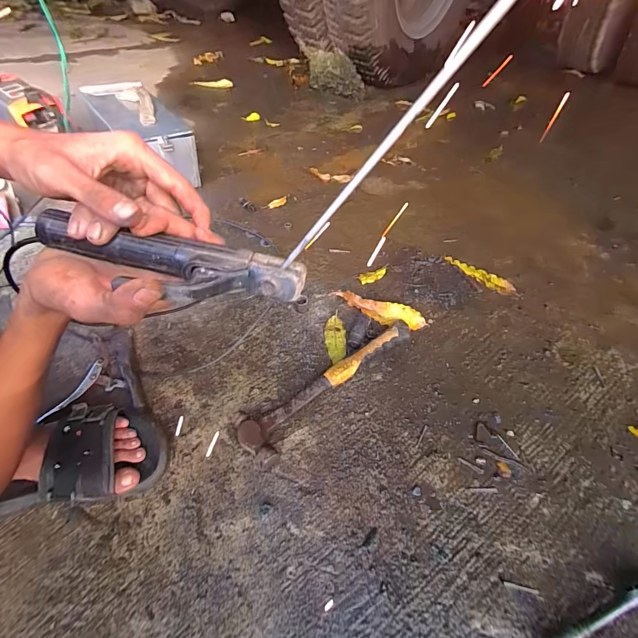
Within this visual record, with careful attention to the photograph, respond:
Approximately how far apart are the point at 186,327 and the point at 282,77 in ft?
4.35

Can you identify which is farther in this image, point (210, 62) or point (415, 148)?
point (210, 62)

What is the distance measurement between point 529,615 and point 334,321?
449mm

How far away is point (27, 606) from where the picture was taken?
0.40 meters

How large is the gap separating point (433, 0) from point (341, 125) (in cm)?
66.5

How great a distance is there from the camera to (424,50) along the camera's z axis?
139.0 centimetres

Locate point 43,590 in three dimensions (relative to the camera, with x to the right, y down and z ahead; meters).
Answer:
(-0.324, 0.319, 0.405)

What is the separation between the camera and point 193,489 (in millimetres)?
454

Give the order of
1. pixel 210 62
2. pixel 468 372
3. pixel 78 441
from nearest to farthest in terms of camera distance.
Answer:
pixel 78 441 → pixel 468 372 → pixel 210 62

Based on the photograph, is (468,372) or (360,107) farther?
(360,107)

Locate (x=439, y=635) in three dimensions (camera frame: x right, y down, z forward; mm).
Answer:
(124, 325, 355)

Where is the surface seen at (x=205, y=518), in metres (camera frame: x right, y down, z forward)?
(-0.142, 0.251, 0.434)

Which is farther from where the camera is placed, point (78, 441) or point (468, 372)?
point (468, 372)

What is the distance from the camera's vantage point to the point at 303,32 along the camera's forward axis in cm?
130.9

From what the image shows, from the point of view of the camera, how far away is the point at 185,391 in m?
0.54

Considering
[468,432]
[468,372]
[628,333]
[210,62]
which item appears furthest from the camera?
[210,62]

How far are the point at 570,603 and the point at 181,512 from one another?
45.9 cm

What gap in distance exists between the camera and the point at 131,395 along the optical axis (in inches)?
20.27

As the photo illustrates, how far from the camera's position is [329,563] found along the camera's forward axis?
399mm

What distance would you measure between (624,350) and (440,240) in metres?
0.39

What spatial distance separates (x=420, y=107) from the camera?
17.6cm

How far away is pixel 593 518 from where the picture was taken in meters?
0.43

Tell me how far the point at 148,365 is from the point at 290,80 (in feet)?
4.49
